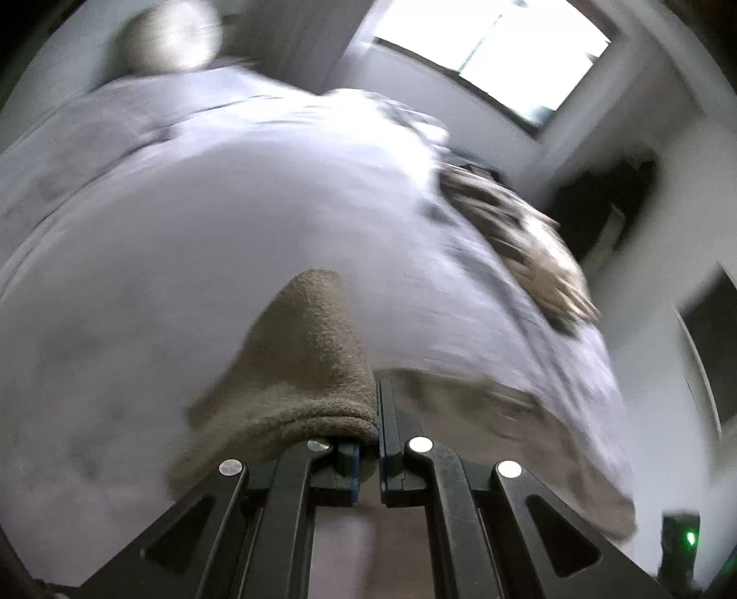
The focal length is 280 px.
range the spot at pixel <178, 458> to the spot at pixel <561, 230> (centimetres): 194.5
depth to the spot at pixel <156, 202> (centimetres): 27.2
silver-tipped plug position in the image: Not found.
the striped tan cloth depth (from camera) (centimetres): 59.9
